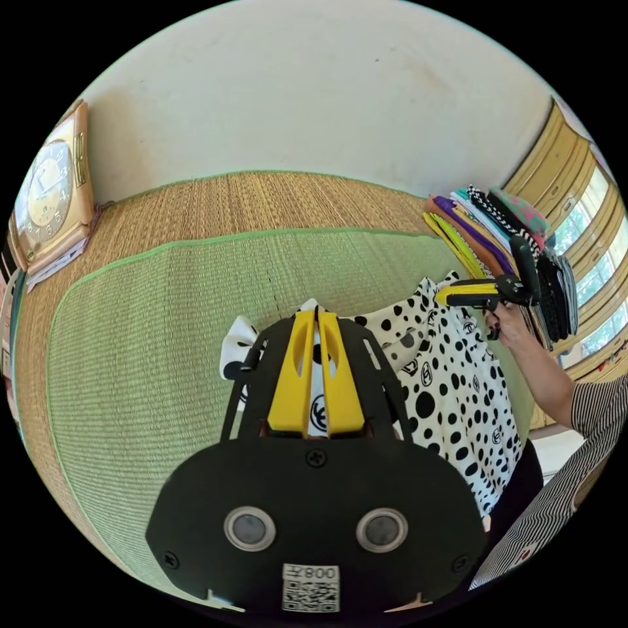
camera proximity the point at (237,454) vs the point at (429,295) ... the point at (237,454)
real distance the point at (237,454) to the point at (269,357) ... 1.9 inches
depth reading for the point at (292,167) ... 14.2 inches
